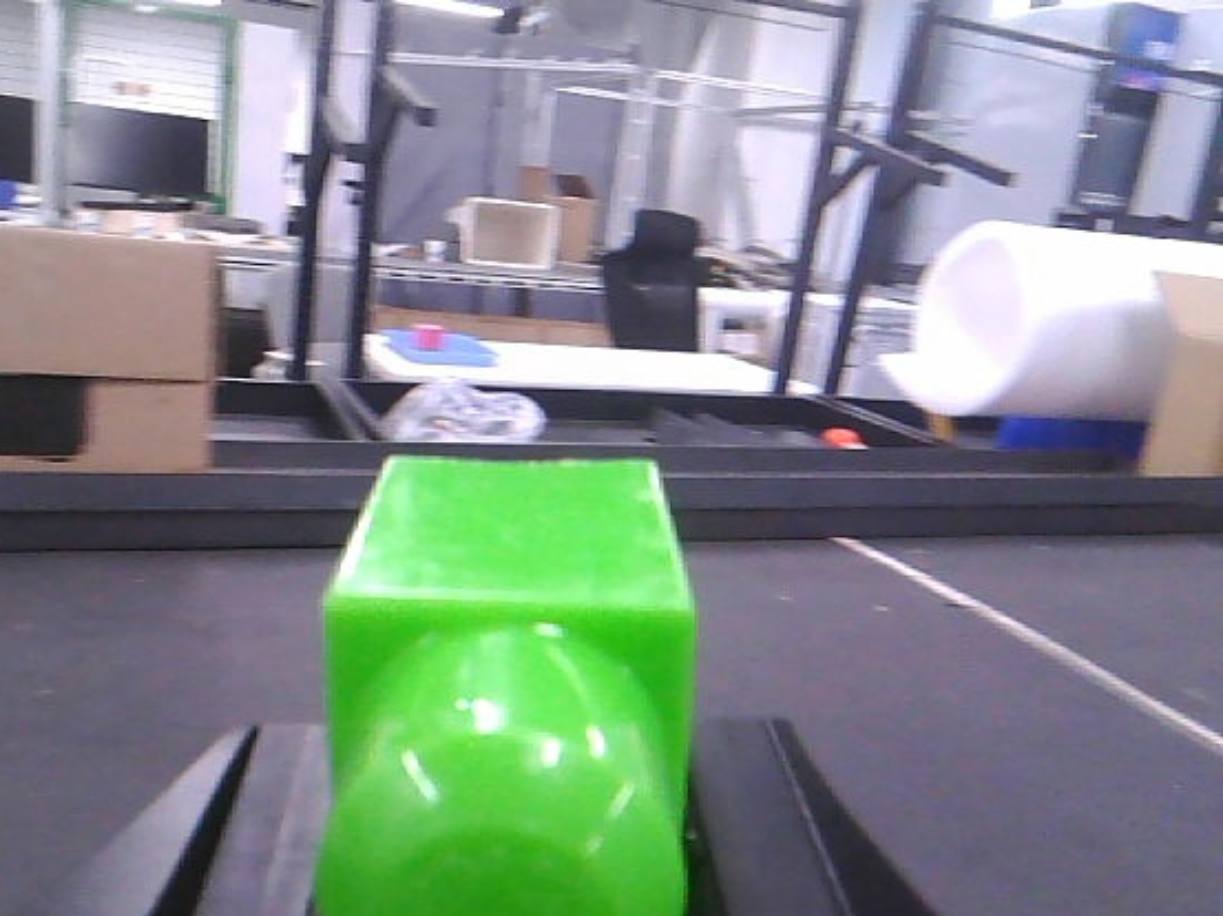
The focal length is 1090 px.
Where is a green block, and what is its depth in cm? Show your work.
Location: (511, 600)
Endpoints: (331, 753), (689, 767)
Apparent size = sqrt((689 - 331)^2 + (767 - 753)^2) = 358 px
Physical size ≈ 3.2 cm
Distance from the camera = focal length * physical size / apparent size = 1090 * 3.2 / 358 = 9.7 cm
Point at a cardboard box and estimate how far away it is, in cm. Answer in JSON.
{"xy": [9, 332], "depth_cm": 88.1}
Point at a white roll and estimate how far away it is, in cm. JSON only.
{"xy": [1047, 321], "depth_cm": 170.3}
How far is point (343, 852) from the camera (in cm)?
8.8
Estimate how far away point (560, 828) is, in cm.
8.7
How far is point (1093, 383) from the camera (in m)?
1.733
